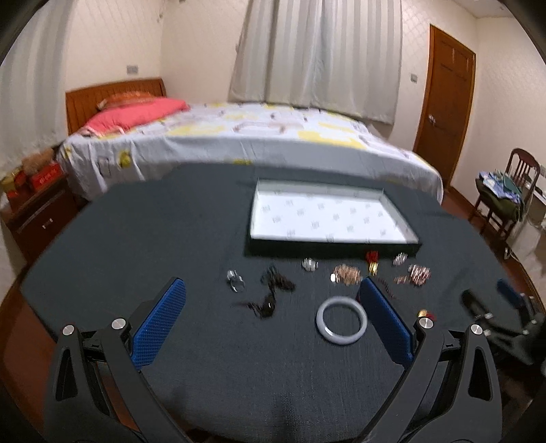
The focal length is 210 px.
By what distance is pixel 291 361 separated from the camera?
199 millimetres

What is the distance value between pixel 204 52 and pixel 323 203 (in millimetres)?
2178

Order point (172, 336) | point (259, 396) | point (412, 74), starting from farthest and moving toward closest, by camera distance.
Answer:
point (412, 74) > point (172, 336) > point (259, 396)

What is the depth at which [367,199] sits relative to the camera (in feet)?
1.678

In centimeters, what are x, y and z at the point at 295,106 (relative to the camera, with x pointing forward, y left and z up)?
(182.7, -21.0, 110.1)

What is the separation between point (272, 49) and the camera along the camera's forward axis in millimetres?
1489

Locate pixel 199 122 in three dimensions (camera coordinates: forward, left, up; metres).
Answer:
(0.982, 0.391, 0.517)

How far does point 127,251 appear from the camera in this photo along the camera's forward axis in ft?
1.007

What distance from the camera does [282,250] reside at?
0.336 m

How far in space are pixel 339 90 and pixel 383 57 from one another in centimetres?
63.1

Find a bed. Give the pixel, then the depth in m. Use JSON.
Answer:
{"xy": [239, 136], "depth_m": 0.717}

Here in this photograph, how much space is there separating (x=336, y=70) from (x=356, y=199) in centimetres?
173.9

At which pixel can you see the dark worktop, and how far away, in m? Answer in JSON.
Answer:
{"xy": [137, 239], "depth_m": 0.337}

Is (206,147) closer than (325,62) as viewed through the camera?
Yes

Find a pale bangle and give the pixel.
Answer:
(341, 320)

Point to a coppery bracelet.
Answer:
[346, 274]

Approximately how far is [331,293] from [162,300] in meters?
0.248

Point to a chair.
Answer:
(502, 204)

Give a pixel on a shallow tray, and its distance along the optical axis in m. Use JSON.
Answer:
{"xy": [333, 244], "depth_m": 0.326}

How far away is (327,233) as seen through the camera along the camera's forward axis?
0.390 meters

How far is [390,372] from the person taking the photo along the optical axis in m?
0.176

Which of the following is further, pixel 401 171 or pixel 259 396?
pixel 401 171

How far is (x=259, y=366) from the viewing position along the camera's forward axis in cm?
19.2
